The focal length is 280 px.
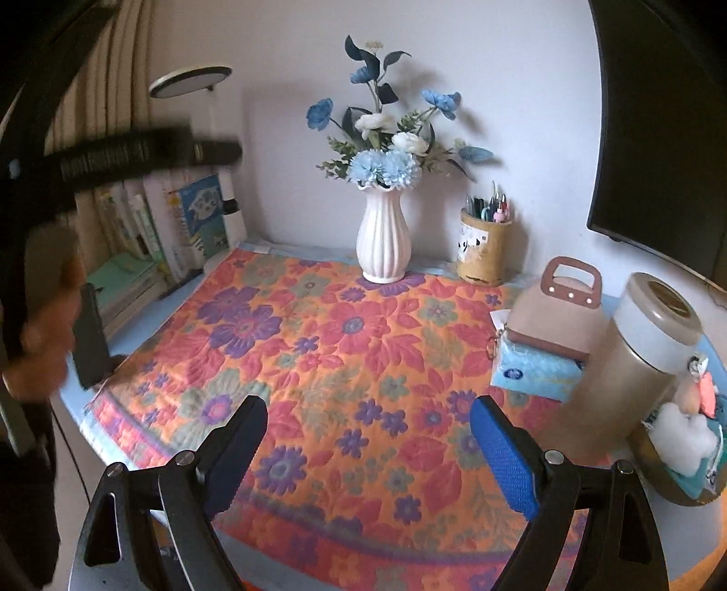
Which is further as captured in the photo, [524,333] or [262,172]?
[262,172]

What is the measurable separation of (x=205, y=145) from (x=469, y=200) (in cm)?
45.7

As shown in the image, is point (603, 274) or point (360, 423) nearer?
point (360, 423)

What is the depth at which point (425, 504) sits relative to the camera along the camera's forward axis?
0.20 meters

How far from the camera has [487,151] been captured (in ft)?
1.22

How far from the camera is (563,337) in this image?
9.78 inches

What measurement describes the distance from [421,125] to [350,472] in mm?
501

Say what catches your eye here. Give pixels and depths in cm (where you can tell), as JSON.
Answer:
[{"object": "round container", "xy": [682, 495]}, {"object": "tan handled pouch", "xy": [559, 318], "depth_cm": 24.5}, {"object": "blue tissue pack", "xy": [531, 372], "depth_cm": 26.2}, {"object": "tall beige canister", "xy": [636, 363]}, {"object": "floral quilt", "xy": [345, 355], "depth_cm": 35.2}, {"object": "pen holder", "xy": [484, 250], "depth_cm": 42.6}]

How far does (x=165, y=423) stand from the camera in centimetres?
25.9

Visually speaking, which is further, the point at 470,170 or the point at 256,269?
the point at 256,269

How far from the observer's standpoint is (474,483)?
21.2 centimetres

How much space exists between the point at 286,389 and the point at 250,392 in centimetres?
4.6

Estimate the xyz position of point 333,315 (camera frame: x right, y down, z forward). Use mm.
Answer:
(-50, -10, 416)

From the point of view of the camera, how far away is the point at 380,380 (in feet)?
1.04

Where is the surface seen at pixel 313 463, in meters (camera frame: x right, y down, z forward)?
(-0.051, 0.133, 0.238)

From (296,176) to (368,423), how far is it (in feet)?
1.67

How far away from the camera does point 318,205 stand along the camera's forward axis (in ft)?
1.83

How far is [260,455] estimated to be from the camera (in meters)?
0.24
